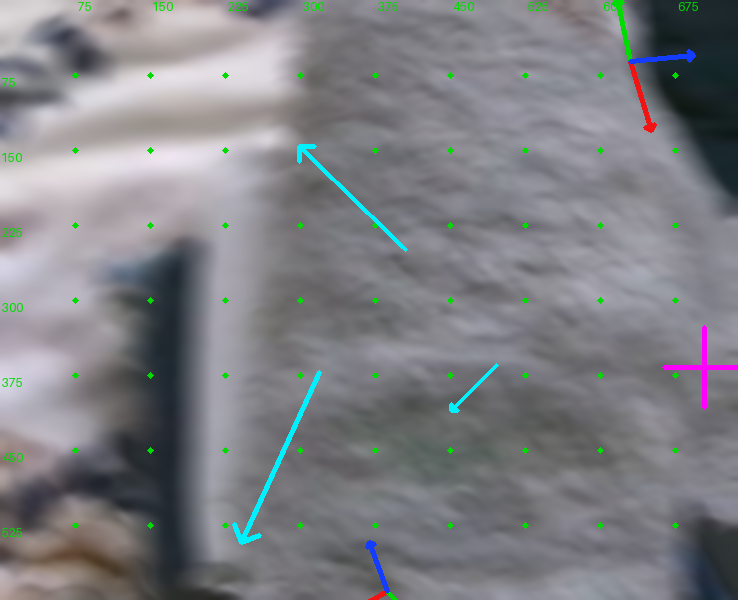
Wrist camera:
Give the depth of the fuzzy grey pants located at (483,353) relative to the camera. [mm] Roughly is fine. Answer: 72mm
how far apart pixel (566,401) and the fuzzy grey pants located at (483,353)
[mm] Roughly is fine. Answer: 14mm
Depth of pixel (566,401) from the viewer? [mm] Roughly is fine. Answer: 70mm
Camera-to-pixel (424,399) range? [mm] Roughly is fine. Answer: 73mm
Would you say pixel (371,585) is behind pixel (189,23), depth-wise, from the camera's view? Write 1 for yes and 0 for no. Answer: 0
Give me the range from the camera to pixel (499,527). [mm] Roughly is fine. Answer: 65mm
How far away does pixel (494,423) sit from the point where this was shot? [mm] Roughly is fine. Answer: 70mm
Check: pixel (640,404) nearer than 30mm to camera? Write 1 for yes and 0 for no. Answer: 0
